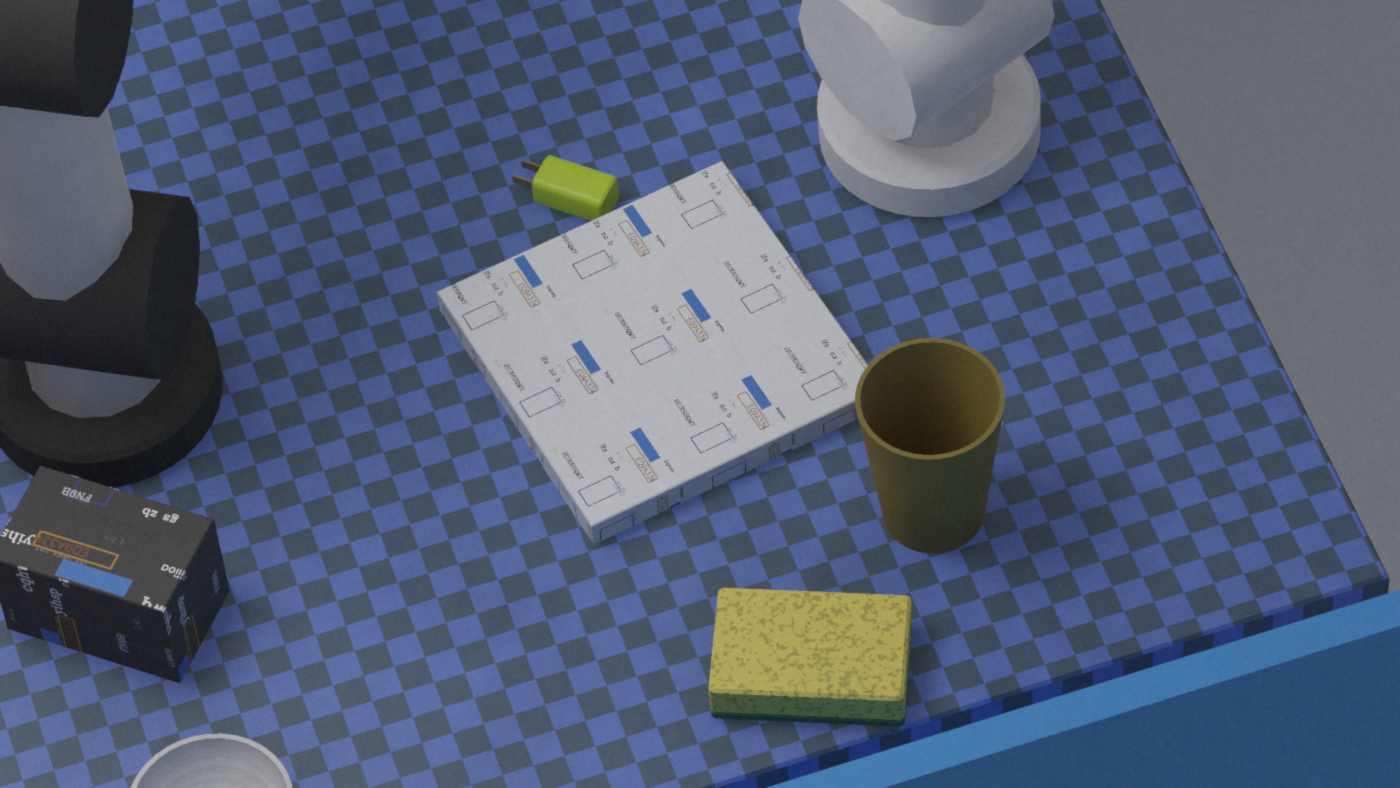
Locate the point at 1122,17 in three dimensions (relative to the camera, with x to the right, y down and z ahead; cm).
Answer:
(34.4, -30.6, 439.7)

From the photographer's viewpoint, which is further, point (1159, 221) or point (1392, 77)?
point (1392, 77)

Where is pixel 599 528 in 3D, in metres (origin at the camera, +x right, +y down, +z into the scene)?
(-0.058, 0.078, 3.138)

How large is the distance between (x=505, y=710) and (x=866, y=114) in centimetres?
43.3

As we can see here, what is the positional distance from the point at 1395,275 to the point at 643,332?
1.169 meters

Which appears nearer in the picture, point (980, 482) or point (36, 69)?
point (36, 69)

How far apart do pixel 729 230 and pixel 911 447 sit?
0.200m

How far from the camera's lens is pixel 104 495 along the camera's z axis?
3096 millimetres

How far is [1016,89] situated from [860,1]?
16.0cm

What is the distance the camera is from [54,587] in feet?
10.082

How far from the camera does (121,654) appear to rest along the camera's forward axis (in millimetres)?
3105

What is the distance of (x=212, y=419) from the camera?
3208 millimetres

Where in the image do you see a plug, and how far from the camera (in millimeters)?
[571, 187], 3276 millimeters

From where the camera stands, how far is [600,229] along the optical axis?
326.0cm

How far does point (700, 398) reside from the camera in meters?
3.182

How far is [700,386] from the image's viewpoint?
3.187m

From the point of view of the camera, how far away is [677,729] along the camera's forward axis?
3.070 meters

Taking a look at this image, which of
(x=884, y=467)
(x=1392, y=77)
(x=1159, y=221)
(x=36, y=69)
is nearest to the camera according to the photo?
(x=36, y=69)

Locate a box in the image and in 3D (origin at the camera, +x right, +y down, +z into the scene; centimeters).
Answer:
(657,351), at (-2.5, -2.5, 320.4)
